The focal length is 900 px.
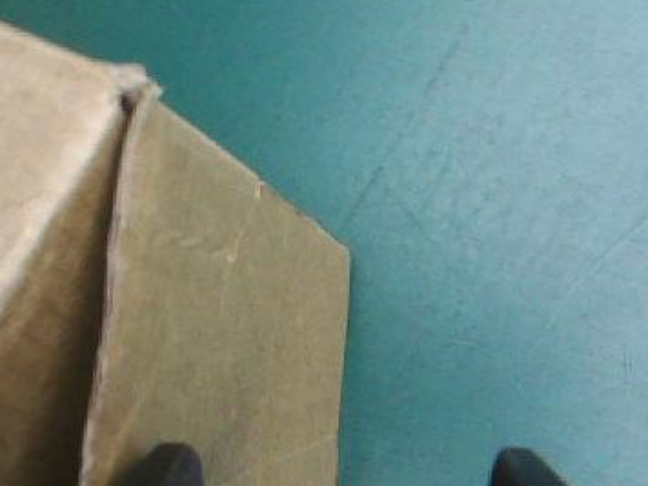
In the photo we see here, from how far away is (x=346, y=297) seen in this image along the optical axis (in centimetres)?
28.5

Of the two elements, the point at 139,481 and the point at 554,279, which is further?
the point at 554,279

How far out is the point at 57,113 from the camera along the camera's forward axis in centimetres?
9.8

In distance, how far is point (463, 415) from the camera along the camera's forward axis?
28.9 centimetres

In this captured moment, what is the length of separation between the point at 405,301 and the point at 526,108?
74 millimetres

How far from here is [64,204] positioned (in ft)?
0.315

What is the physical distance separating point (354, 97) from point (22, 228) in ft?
0.712

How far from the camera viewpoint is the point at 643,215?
285mm

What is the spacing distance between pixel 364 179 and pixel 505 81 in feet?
0.181

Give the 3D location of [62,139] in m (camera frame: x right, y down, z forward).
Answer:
(-0.028, -0.011, 0.097)

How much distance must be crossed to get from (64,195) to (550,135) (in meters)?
0.221

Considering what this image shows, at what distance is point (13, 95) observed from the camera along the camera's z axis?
0.323 feet

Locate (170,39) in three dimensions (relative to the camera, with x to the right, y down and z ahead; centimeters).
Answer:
(-5.3, -7.0, 31.3)

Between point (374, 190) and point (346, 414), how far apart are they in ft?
0.245

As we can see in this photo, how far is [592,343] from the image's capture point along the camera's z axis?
28.4 centimetres

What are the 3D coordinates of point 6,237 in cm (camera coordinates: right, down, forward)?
(-3.3, -0.1, 9.4)

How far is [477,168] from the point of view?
0.294 meters

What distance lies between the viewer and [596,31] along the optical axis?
29.1 cm

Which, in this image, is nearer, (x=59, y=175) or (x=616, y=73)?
(x=59, y=175)

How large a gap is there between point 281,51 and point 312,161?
39mm

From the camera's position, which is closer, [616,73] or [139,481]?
[139,481]
